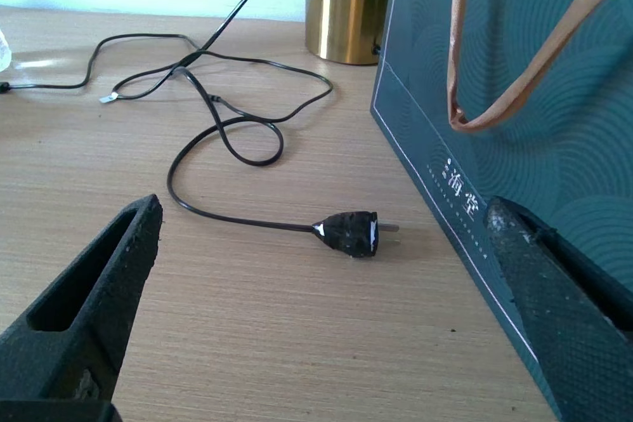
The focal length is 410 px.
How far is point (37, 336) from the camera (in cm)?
6.9
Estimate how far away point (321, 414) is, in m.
0.215
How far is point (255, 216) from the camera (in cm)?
31.5
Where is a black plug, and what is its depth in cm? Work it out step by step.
Location: (347, 231)
Opposite edges: (355, 211), (355, 257)
Size in pixels = 257 - 211 = 46 px
True size ≈ 3.2 cm
Distance from the camera = focal length · true size / size in pixels = 410 · 3.2 / 46 = 28.5 cm
